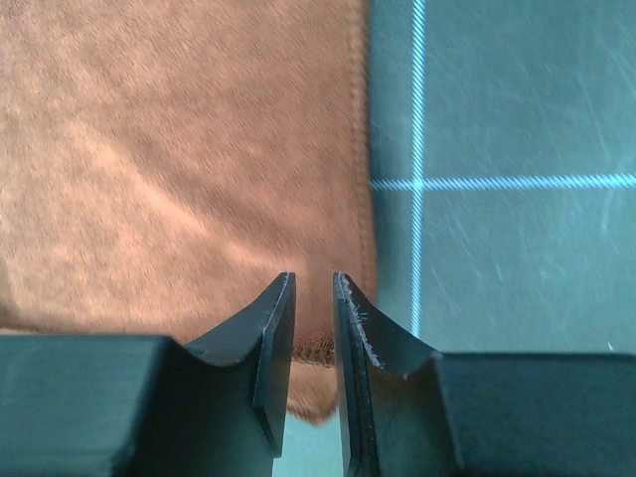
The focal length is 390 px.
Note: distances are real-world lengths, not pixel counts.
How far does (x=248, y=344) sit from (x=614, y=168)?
0.480ft

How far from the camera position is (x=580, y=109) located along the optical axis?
0.14 meters

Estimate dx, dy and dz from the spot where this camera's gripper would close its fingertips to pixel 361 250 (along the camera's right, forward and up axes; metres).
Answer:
(0.021, 0.023, 0.012)

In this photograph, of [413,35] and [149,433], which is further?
[413,35]

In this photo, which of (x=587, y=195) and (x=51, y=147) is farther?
(x=51, y=147)

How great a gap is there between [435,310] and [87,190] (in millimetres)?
185

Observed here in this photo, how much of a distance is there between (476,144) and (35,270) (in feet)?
0.82

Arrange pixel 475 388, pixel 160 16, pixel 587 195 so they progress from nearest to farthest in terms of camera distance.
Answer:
pixel 475 388 < pixel 587 195 < pixel 160 16

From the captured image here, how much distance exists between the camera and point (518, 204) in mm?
154

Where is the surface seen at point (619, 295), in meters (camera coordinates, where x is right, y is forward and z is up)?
(0.119, 0.152, -0.023)

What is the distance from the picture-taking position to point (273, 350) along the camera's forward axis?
8.7 cm

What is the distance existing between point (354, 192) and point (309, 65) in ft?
0.18

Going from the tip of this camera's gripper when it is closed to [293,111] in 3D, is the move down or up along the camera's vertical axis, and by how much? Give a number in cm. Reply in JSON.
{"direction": "up", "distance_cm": 7.1}

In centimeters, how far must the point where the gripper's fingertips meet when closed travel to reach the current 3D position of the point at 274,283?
2.3

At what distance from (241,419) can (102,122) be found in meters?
0.18

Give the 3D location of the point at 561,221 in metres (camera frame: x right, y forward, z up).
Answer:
(0.095, 0.151, 0.007)

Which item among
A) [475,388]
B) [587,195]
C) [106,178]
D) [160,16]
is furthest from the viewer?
[106,178]

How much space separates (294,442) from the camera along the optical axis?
0.22m

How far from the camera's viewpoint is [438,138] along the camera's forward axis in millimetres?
156

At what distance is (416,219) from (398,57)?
66 millimetres

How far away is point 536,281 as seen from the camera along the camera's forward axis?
16.0cm

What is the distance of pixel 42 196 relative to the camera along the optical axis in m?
0.21

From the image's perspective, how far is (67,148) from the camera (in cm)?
19.9

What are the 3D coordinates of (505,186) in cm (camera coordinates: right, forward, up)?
(7.4, 15.4, 2.1)

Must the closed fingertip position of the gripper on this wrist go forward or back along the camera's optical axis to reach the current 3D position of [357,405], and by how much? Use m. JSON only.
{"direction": "back", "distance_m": 0.077}

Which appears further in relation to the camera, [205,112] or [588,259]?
[205,112]

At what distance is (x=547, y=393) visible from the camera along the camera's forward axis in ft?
0.10
